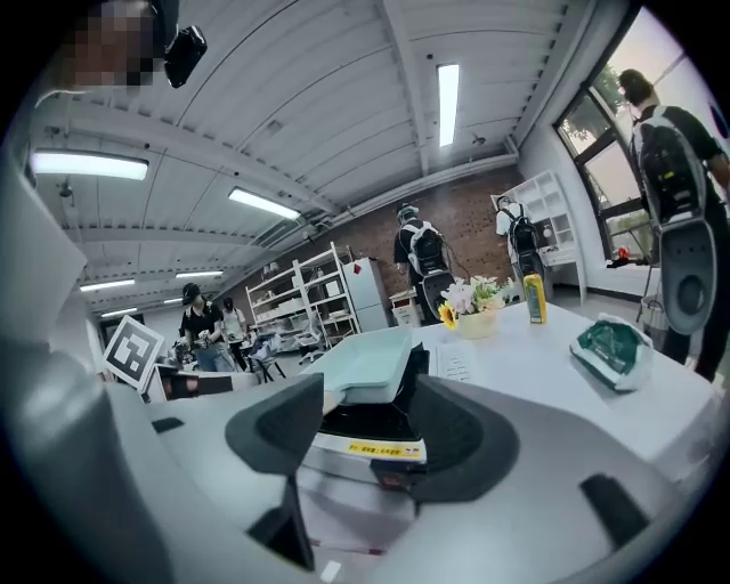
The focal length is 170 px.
If I'm looking through this camera, how far away is the spot at (x=324, y=202)? A rough figure will do. -> 3.1 metres
Next, the distance between the spot at (x=357, y=140) and the spot at (x=281, y=178). A rough figure will do. -> 1.2 metres
Quick one: depth of the spot at (x=349, y=273)? A rough figure will do. -> 3.1 metres
dist the spot at (x=236, y=285) to the spot at (x=339, y=307)? A rough figure will do. -> 3.8 metres
What's the camera depth reading for the spot at (x=319, y=327)? A rough figure will do. -> 3.3 metres
Give me the range from the camera to the spot at (x=236, y=285). A rough figure will do. -> 4.6 metres
Could you figure out which of the spot at (x=339, y=307) and the spot at (x=357, y=140) is farther away? -> The spot at (x=339, y=307)
Is the spot at (x=281, y=178) less than 1.5 metres from the camera? (Y/N) -> N
